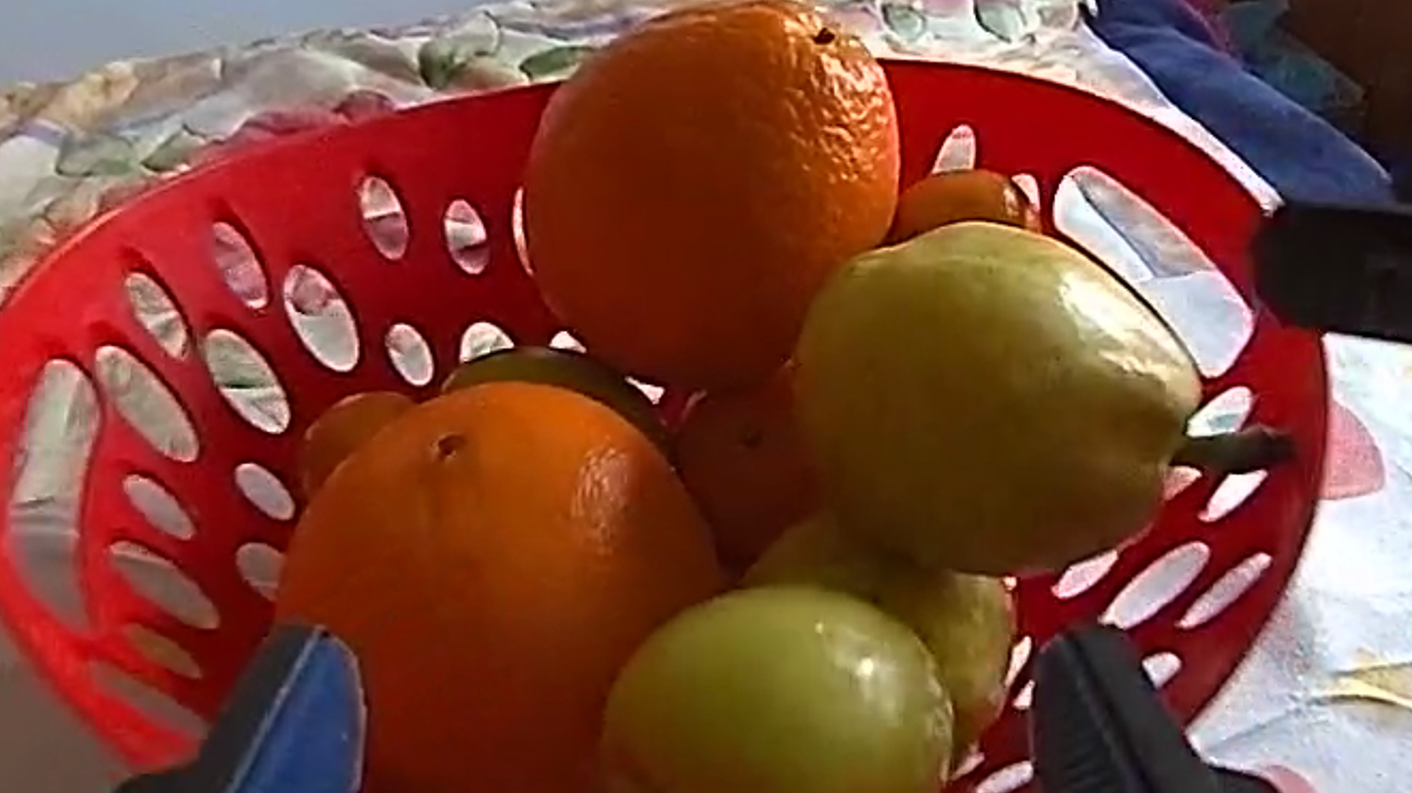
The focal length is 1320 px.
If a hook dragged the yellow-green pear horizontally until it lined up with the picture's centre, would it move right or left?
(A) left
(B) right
(A)
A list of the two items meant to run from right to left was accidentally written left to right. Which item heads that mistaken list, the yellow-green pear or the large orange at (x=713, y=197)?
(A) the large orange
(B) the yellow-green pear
(A)
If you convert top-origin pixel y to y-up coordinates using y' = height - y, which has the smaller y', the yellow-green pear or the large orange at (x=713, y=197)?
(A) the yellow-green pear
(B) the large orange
(A)
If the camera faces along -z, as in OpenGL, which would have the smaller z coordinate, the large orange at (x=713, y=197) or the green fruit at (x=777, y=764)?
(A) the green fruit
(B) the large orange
(B)
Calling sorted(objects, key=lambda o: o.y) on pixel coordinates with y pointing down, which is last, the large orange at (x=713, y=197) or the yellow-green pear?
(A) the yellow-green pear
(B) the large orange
(A)
